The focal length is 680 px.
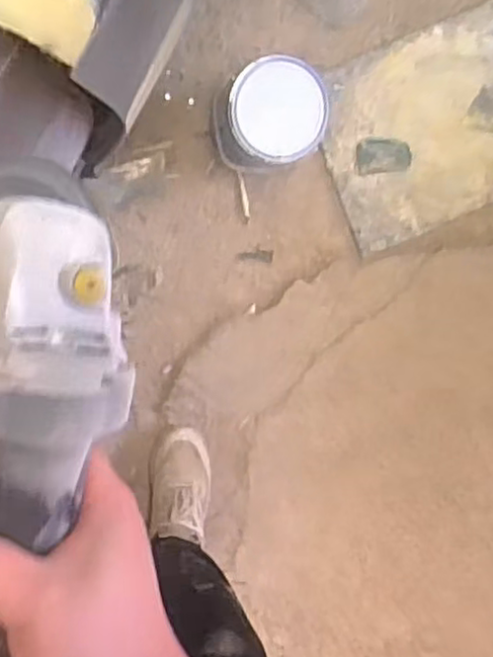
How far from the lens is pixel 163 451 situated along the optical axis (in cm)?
119.7

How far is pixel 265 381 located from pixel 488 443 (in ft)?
1.477

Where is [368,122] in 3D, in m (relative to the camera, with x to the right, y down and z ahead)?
(0.210, -0.360, 1.235)

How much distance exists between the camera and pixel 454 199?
4.268ft

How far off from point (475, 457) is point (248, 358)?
0.482 metres

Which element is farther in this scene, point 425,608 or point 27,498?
point 425,608

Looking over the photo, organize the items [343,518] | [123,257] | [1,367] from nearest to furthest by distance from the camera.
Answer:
[1,367]
[123,257]
[343,518]

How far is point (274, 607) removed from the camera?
131.7 cm

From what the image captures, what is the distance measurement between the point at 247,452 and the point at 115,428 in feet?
3.332

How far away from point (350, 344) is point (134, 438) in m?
0.435

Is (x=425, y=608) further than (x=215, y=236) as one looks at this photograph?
Yes

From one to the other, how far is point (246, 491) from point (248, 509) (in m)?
0.035

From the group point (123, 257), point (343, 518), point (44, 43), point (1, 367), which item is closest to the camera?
point (1, 367)

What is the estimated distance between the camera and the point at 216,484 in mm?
1271

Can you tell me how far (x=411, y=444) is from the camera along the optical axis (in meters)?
1.325

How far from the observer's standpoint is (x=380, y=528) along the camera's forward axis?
4.404 ft

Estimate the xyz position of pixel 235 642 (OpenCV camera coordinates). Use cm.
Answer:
(-1.4, 40.0, 85.2)

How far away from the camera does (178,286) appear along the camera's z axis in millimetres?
1225

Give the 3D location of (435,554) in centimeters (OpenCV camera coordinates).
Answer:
(37.3, 45.3, 138.0)

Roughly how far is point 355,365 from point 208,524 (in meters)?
0.404

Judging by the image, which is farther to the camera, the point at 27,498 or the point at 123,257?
the point at 123,257

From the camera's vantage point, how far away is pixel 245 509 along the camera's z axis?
1.277m

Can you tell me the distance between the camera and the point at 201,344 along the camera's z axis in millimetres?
1247
